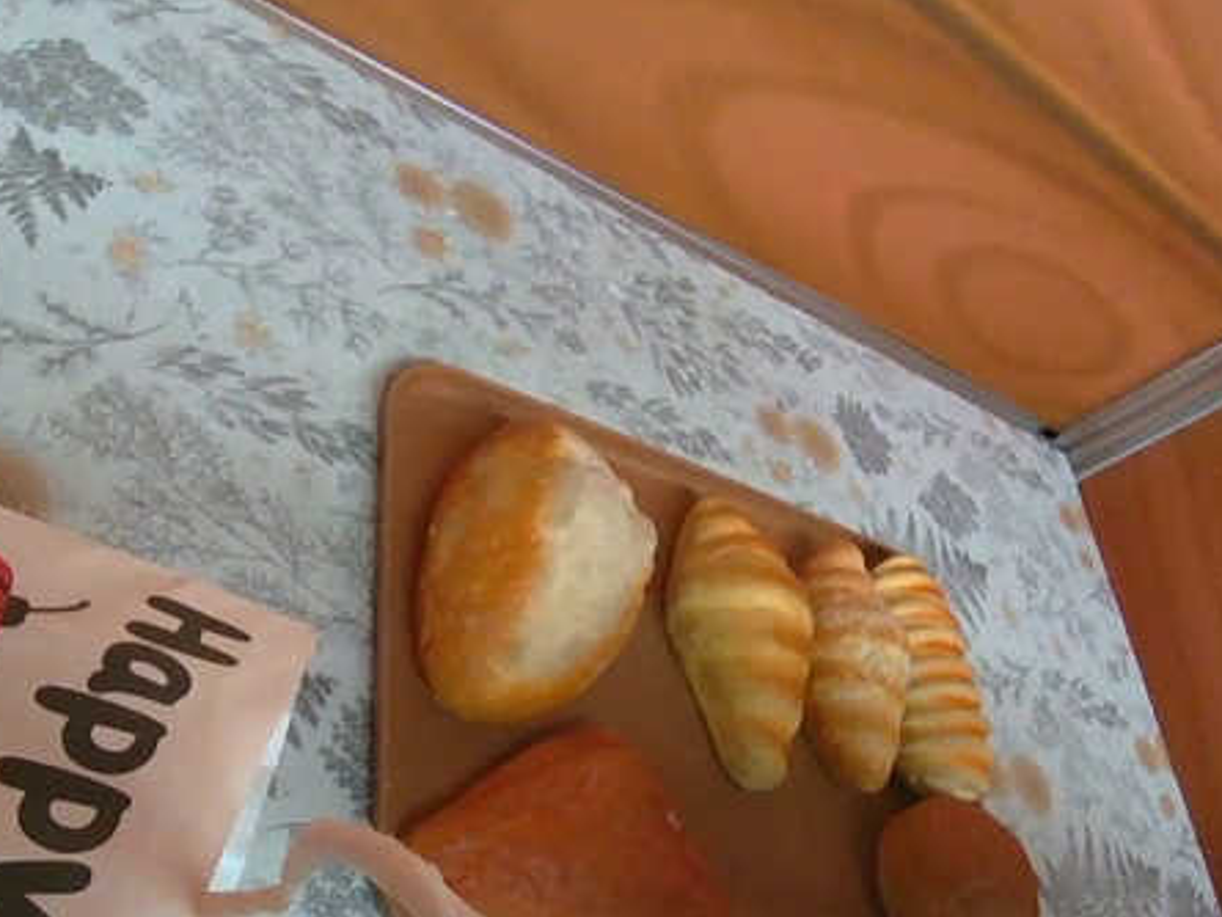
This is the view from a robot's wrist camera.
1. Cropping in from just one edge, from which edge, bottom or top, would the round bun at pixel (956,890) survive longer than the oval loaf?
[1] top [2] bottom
1
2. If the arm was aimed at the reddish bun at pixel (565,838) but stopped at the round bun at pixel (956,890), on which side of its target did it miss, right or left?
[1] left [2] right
2
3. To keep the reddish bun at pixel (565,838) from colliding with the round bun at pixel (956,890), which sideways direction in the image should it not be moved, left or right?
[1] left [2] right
2
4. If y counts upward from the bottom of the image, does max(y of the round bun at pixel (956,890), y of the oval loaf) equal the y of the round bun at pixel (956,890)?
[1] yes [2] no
2
